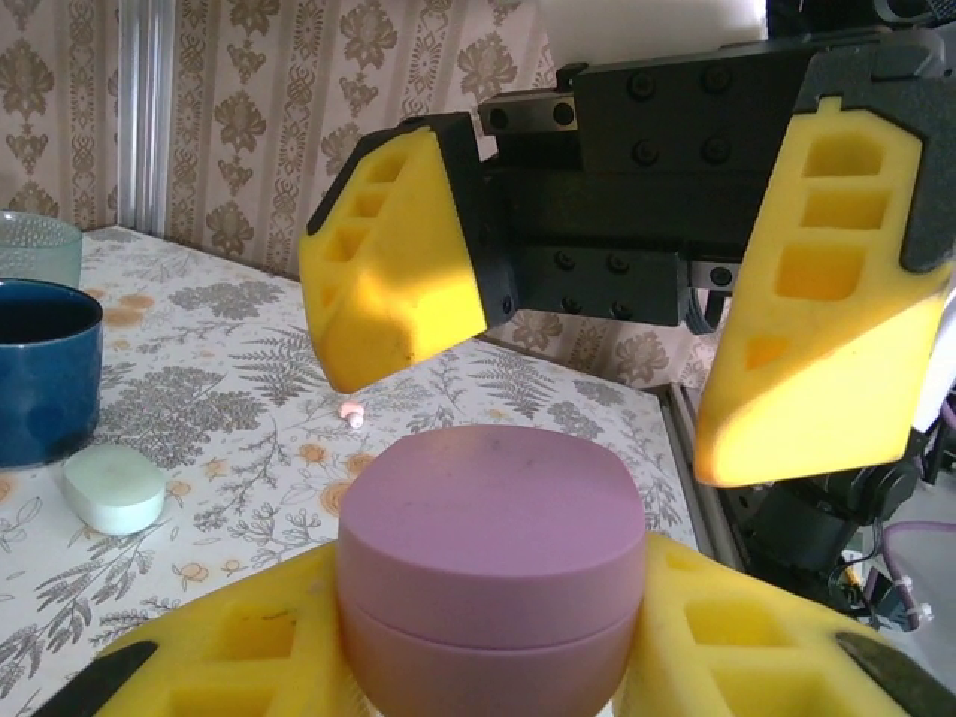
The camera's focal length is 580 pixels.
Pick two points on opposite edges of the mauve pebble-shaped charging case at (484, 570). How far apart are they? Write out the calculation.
True size ≈ 3.6 cm
Edges: (336, 570), (644, 570)
Apparent size = 644 - 336 = 308 px
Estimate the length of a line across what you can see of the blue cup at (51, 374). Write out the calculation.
True size ≈ 11.1 cm
Edges: (51, 283), (51, 460)
Apparent size = 460 - 283 = 177 px
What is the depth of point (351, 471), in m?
0.418
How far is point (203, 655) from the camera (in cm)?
6.1
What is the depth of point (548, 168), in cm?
16.1
